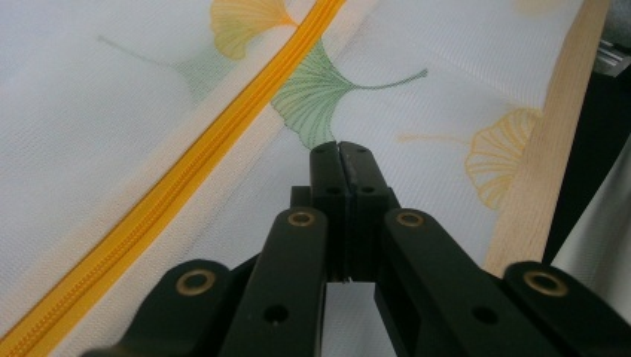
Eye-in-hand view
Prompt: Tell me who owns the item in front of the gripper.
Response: Can't tell from the photo.

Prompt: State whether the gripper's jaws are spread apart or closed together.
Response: The gripper's jaws are closed together.

Prompt: Distance of the zipper at x=223, y=134 from the lens? A rough figure will do.
Response: 6 inches

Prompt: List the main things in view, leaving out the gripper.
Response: There is a white fabric printed with green and yellow fan-shaped leaves, an orange zipper and a light wooden strip.

Prompt: distance camera point x=496, y=60
A rough figure will do.
Response: 7 inches

Prompt: Tell me how far into the scene point x=356, y=109 sits, measured from the camera. A rough figure will do.
Response: 6 inches

Prompt: Say whether point x=418, y=219 sits closer to the lens than point x=537, y=217 does.
Response: yes

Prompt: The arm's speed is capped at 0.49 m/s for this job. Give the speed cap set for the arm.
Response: The arm's speed is capped at 0.49 m/s.

